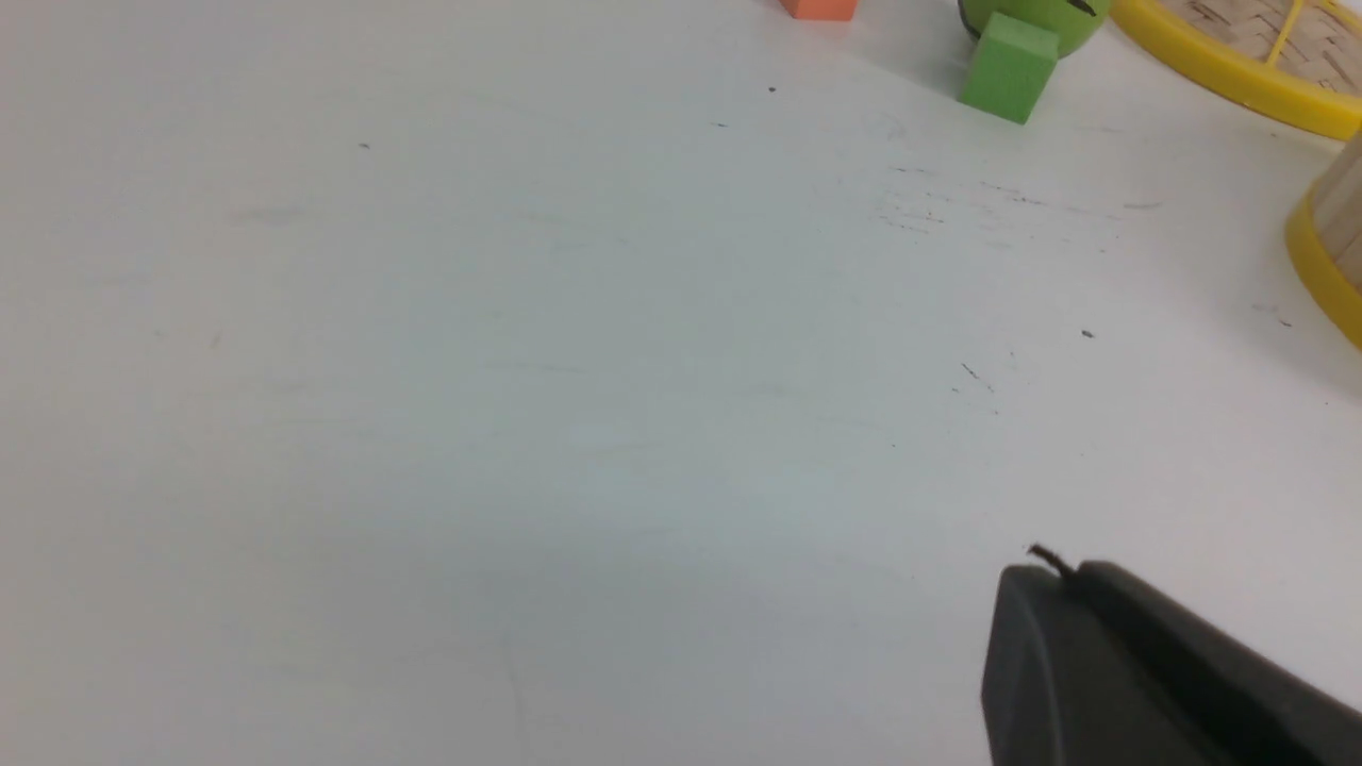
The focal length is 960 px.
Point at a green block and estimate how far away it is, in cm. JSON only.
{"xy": [1014, 62], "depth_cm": 45.4}
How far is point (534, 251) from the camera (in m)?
0.320
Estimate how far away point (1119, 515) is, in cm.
29.4
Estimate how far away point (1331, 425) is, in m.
0.352
